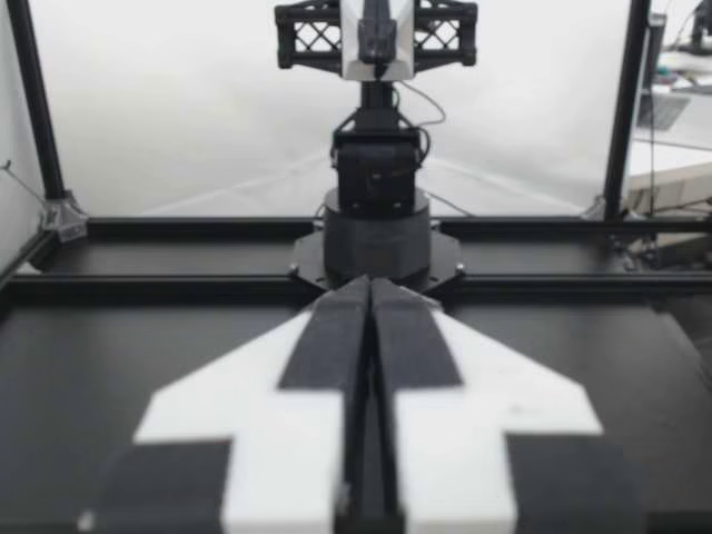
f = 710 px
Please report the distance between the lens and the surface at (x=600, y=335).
27.8 inches

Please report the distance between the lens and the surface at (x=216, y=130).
37.5 inches

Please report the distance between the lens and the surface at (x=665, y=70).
66.4 inches

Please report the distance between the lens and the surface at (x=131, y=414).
23.6 inches

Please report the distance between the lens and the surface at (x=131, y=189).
37.8 inches

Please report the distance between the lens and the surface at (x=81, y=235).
36.3 inches

